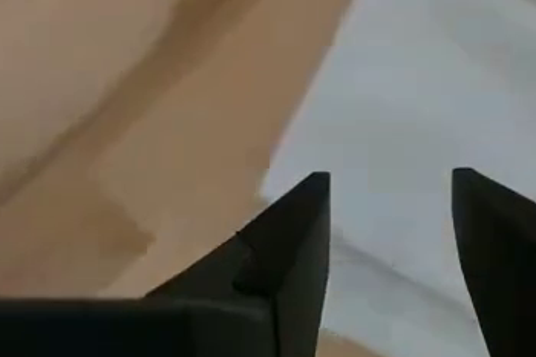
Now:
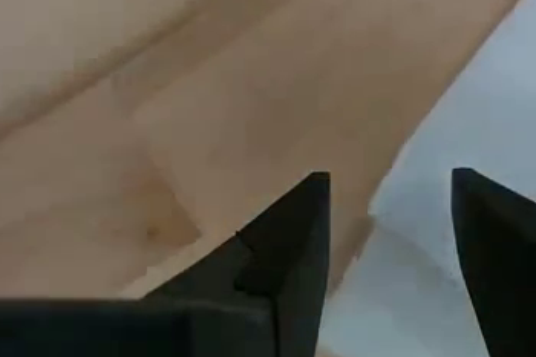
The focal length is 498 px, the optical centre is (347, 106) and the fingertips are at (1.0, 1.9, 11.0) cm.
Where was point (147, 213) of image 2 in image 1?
[110, 232]
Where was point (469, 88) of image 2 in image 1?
[319, 101]
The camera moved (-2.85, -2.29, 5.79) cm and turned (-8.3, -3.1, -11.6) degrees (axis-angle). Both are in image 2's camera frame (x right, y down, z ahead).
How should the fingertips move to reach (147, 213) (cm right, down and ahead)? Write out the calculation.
Match in image 1: (110, 232)
Lens distortion: small
Without the rotation = (110, 232) rotated by (8.3, 3.1, 11.6) degrees = (134, 111)
Parallax in y = 111 - 213 = -102 px
Pixels from centre = 111 - 106 = 5 px
Depth = (focal length * move down - pixels from centre * move ahead) / parallax = (498 * (-2.29) - 5 * 5.79) / (-102) = (-1140.42 - 28.95) / (-102) = -1169.37 / (-102) = 11.5 cm
Right of the camera = (x - centre x) * depth / focal length = (147 - 347) * 11.5 / 498 = -4.6 cm
Down from the camera = (y - centre y) * depth / focal length = (213 - 106) * 11.5 / 498 = 2.5 cm
Offset = (right, down, depth) - fingertips = (-4.6, 2.5, 11.5) - (1.0, 1.9, 11.0) = (-5.6, 0.6, 0.5) cm
Would the fingertips close on that exact spot? no
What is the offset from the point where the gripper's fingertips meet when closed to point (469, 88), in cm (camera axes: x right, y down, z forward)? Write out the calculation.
Match in image 1: (319, 101)
Lens distortion: small
Without the rotation = (319, 101) rotated by (8.3, 3.1, 11.6) degrees = (355, 26)
Parallax in x = 355 - 469 = -114 px
Pixels from centre = 355 - 347 = 8 px
Depth = (focal length * move right - pixels from centre * move ahead) / parallax = (498 * (-2.85) - 8 * 5.79) / (-114) = (-1419.3 - 46.32) / (-114) = -1465.62 / (-114) = 12.9 cm
Right of the camera = (x - centre x) * depth / focal length = (469 - 347) * 12.9 / 498 = 3.2 cm
Down from the camera = (y - centre y) * depth / focal length = (88 - 106) * 12.9 / 498 = -0.5 cm
Offset = (right, down, depth) - fingertips = (3.2, -0.5, 12.9) - (1.0, 1.9, 11.0) = (2.2, -2.4, 1.9) cm
Would the fingertips close on that exact spot? no
